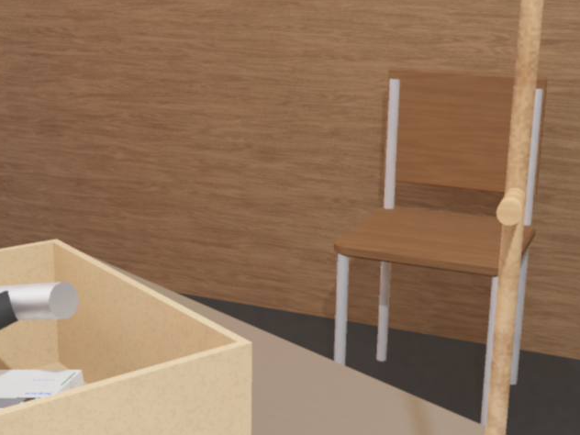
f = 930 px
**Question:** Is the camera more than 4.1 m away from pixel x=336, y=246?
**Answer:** No.

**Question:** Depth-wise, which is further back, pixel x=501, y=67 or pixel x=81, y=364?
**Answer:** That would be pixel x=501, y=67.

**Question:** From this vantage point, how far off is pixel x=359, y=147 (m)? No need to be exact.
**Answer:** About 2.9 m.

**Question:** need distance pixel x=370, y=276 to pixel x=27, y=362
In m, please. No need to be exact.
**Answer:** Around 2.2 m.

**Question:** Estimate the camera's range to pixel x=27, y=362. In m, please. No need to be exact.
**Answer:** That's 0.8 m.

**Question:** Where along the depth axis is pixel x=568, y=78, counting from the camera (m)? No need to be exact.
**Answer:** 2.6 m, roughly.

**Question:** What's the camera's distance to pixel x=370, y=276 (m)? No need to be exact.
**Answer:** Depth: 2.9 m.

